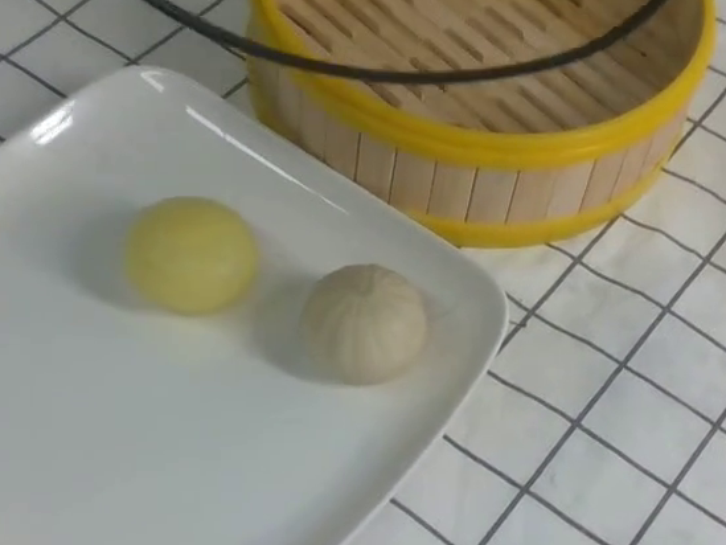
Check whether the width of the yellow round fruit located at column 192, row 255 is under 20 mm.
no
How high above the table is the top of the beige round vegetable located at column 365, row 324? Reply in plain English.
It reaches 44 mm.
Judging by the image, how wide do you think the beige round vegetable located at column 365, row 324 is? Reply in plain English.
Best guess: 50 mm.
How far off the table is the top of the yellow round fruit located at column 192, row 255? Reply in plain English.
Its top is 45 mm up.
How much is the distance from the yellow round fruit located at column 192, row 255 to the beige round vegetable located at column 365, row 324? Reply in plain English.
Roughly 76 mm.
